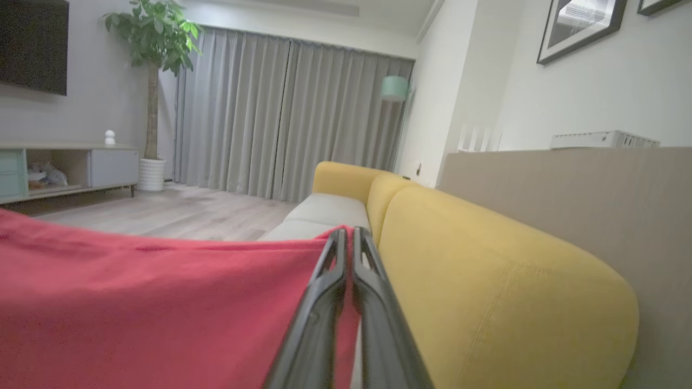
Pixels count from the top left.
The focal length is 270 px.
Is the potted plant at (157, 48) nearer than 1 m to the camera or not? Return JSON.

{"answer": false}

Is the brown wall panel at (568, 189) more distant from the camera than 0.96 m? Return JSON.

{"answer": false}

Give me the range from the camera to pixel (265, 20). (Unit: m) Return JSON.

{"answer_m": 3.16}

